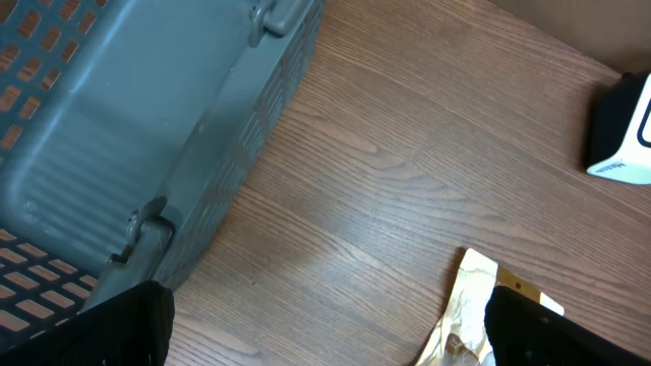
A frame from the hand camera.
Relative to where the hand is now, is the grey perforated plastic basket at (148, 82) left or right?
left

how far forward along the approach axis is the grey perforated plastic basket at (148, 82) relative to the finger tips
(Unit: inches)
13.2

